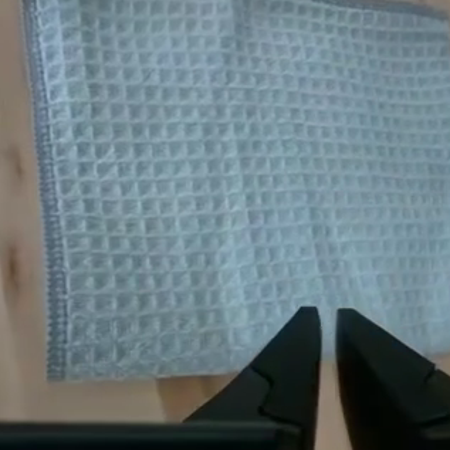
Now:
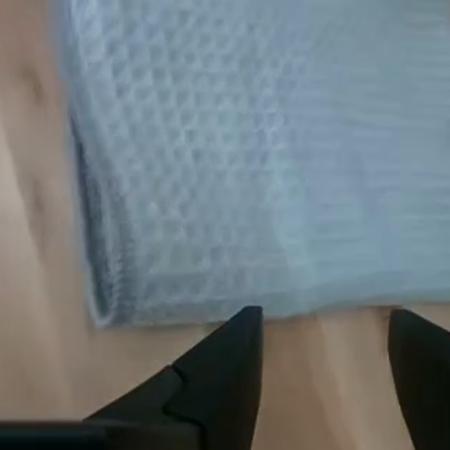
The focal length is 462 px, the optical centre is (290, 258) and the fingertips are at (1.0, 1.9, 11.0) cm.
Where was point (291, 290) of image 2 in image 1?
[224, 350]
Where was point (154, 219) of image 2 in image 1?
[88, 294]
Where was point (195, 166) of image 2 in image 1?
[146, 234]
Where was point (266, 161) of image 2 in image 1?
[220, 223]
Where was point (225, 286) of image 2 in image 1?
[151, 350]
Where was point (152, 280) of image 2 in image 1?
[77, 350]
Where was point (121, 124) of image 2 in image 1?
[79, 200]
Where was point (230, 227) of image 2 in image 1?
[168, 294]
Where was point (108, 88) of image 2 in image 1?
[72, 167]
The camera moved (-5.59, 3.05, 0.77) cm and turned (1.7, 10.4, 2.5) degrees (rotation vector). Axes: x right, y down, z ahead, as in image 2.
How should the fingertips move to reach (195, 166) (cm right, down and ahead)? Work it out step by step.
Match in image 1: (146, 234)
Lens distortion: small
With the camera's turn undone = (146, 234) rotated by (-1.7, -10.4, -2.5) degrees = (47, 255)
Disparity in x = 47 − 195 = -148 px
Pixels from centre = 47 − 290 = -243 px
Depth = (focal length × move right − pixels from centre × move ahead) / disparity = (462 × (-5.59) − (-243) × 0.77) / (-148) = (-2582.58 − (-187.11)) / (-148) = -2395.47 / (-148) = 16.2 cm
Right of the camera = (x − centre x) × depth / focal length = (195 − 290) × 16.2 / 462 = -3.3 cm
Down from the camera = (y − centre y) × depth / focal length = (166 − 258) × 16.2 / 462 = -3.2 cm
Offset = (right, down, depth) − fingertips = (-3.3, -3.2, 16.2) − (1.0, 1.9, 11.0) = (-4.3, -5.1, 5.2) cm
Would the fingertips close on that exact spot? no
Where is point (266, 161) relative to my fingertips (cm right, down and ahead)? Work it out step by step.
Match in image 1: (220, 223)
Lens distortion: small
With the camera's turn undone = (220, 223) rotated by (-1.7, -10.4, -2.5) degrees = (130, 241)
Disparity in x = 130 − 266 = -136 px
Pixels from centre = 130 − 290 = -160 px
Depth = (focal length × move right − pixels from centre × move ahead) / disparity = (462 × (-5.59) − (-160) × 0.77) / (-136) = (-2582.58 − (-123.2)) / (-136) = -2459.38 / (-136) = 18.1 cm
Right of the camera = (x − centre x) × depth / focal length = (266 − 290) × 18.1 / 462 = -0.9 cm
Down from the camera = (y − centre y) × depth / focal length = (161 − 258) × 18.1 / 462 = -3.8 cm
Offset = (right, down, depth) − fingertips = (-0.9, -3.8, 18.1) − (1.0, 1.9, 11.0) = (-1.9, -5.7, 7.1) cm
Would the fingertips close on that exact spot? no
